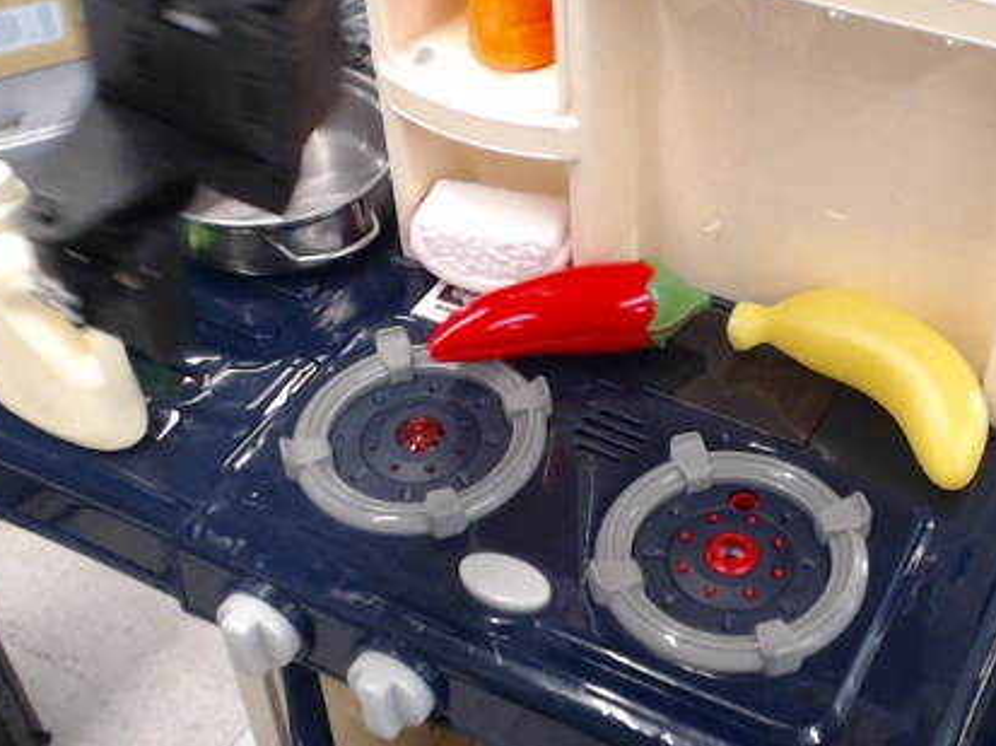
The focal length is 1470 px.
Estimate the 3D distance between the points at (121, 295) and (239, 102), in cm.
5.3
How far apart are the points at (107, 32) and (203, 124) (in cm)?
2.5
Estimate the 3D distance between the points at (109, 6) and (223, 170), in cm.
9.0
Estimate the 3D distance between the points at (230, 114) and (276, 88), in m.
0.016
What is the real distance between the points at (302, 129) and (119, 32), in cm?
4.0
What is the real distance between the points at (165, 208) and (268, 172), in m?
0.050
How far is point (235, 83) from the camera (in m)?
0.292
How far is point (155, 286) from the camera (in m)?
0.313
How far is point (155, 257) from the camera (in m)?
0.307
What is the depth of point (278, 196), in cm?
37.7
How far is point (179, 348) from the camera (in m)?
0.342
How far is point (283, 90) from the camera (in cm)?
28.9
